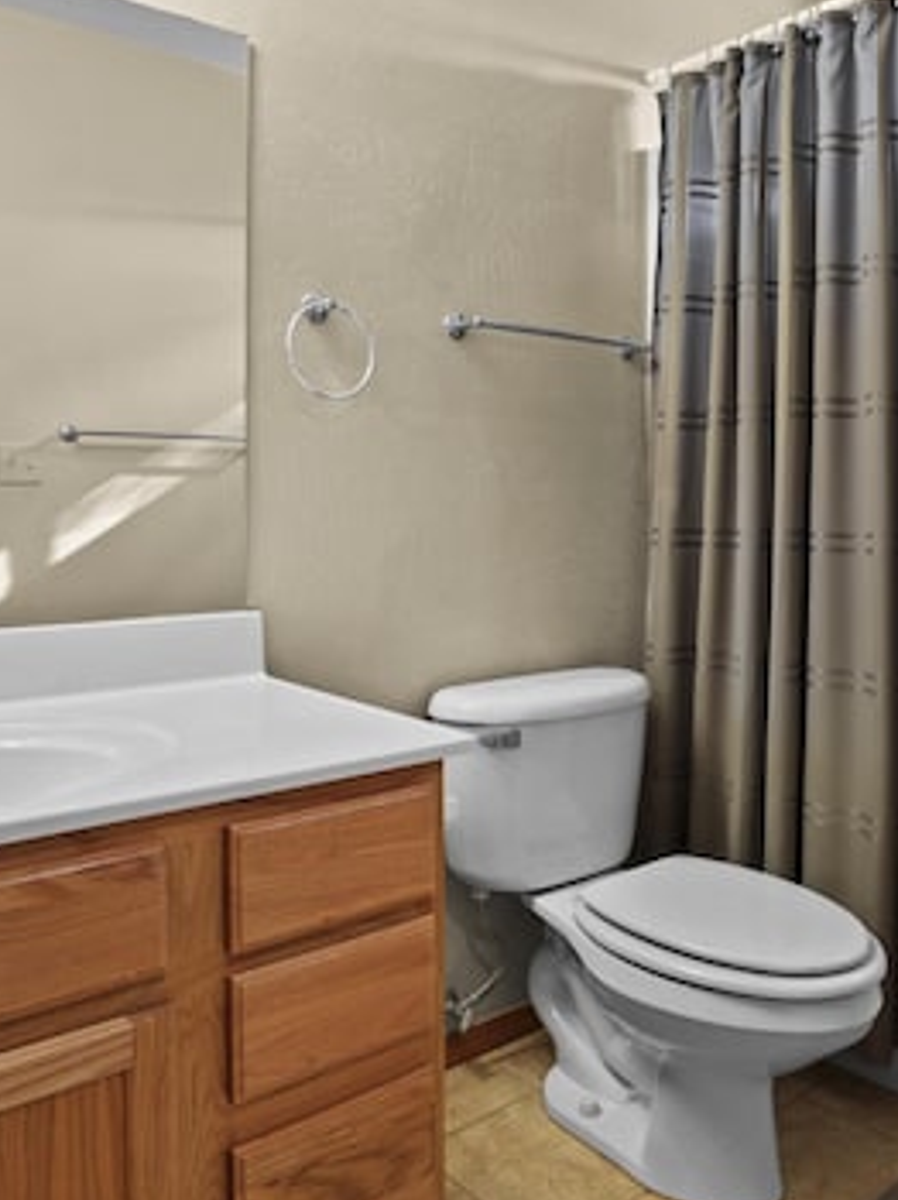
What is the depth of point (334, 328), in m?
1.78
